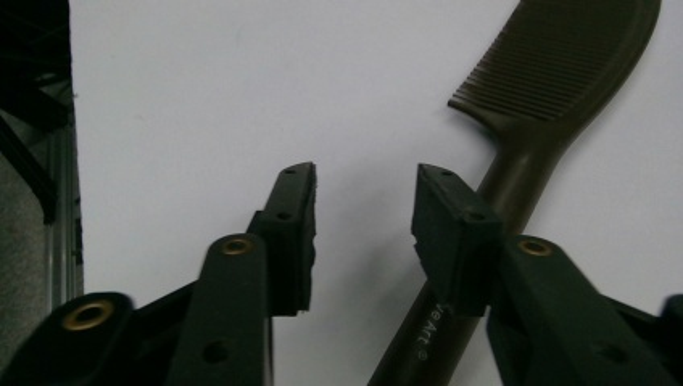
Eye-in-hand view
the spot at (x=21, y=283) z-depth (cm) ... 97
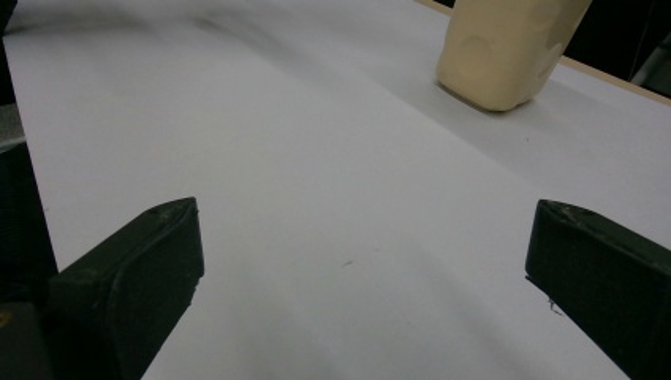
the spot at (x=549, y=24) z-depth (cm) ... 25
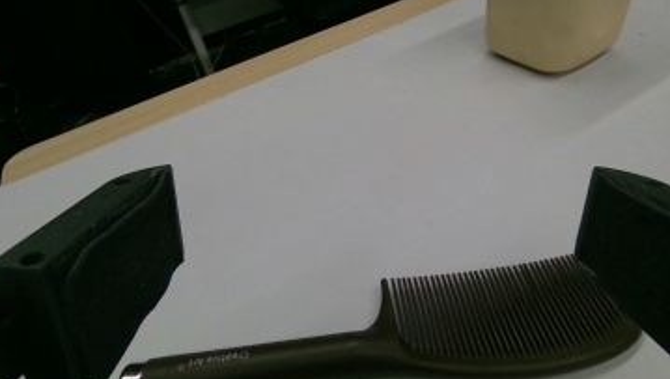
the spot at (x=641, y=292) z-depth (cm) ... 7
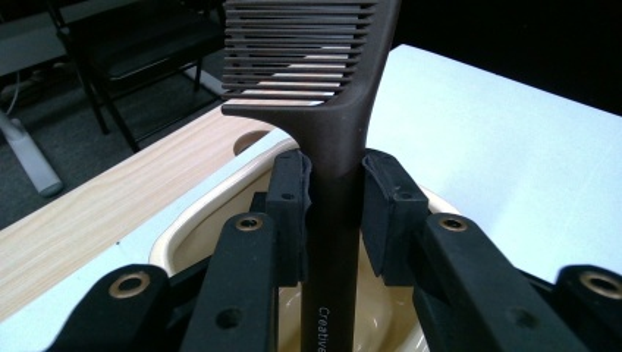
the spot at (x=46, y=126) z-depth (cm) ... 130
